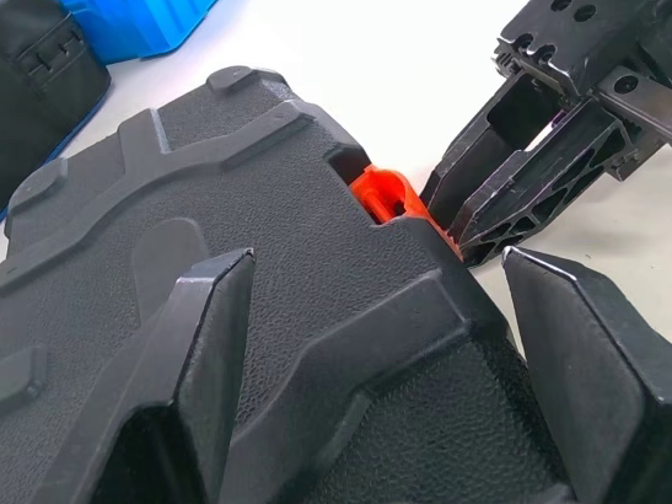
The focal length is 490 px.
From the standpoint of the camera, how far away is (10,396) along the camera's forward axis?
5.69 inches

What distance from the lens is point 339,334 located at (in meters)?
0.116

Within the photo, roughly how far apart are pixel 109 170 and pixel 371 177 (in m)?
0.125

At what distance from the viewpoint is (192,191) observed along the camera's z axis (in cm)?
17.9

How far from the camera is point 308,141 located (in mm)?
170

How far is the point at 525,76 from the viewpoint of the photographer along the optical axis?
15.1 centimetres

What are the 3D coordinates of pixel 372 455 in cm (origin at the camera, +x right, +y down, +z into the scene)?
(0.8, 4.3, 10.4)

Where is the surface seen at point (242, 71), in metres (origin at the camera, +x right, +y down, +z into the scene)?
(-0.041, -0.079, 0.212)

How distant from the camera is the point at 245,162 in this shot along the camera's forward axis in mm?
177

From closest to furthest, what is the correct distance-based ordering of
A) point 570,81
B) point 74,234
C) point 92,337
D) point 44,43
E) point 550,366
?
point 550,366
point 570,81
point 92,337
point 74,234
point 44,43

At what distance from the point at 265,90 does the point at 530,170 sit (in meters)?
0.113

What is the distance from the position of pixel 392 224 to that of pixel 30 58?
37.4cm

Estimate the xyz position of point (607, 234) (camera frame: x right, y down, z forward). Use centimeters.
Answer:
(9.4, -0.6, 16.6)

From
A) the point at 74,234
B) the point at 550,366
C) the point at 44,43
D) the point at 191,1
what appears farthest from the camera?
the point at 191,1

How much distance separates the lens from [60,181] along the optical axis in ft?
0.716

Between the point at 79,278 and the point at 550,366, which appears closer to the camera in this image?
the point at 550,366

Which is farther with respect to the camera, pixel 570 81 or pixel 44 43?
pixel 44 43

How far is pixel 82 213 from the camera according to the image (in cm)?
19.4

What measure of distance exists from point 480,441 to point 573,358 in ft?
0.109

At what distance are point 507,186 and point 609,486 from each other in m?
0.095

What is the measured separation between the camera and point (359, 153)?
0.525ft

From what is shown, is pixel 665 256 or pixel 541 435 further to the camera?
pixel 665 256
